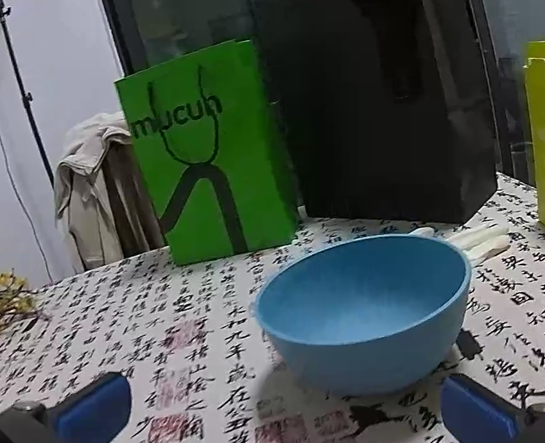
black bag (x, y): (383, 90)
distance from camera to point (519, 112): 2.52 m
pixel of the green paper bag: (210, 161)
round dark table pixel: Round dark table not found
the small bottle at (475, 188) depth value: Not in view
